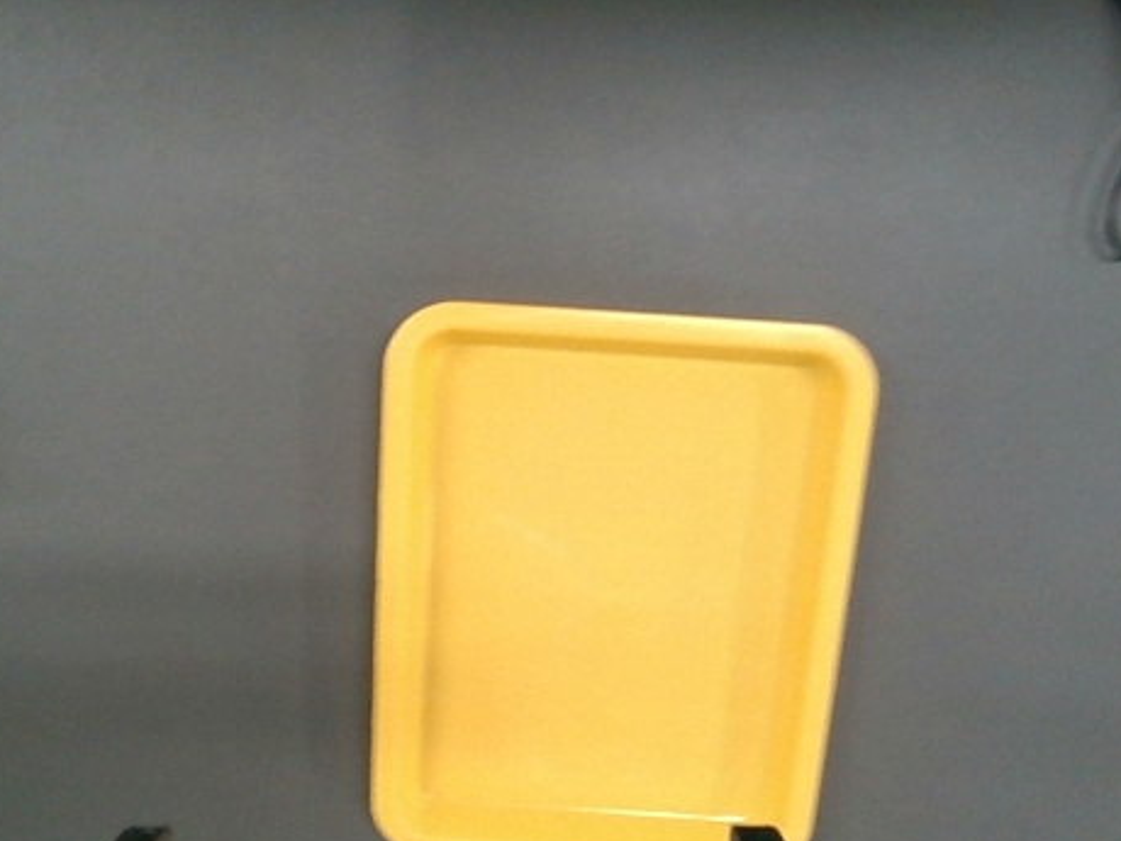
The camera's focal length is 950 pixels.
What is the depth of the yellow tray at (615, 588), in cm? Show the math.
Real size ≈ 26.7 cm
Edges: (377, 576), (846, 607)
Size in the image = sqrt((846 - 377)^2 + (607 - 576)^2) = 470 px
Depth = focal length * real size / size in the image = 950 * 26.7 / 470 = 54.0 cm
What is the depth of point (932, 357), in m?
0.527
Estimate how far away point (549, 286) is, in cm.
52.6
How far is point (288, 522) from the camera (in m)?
0.564
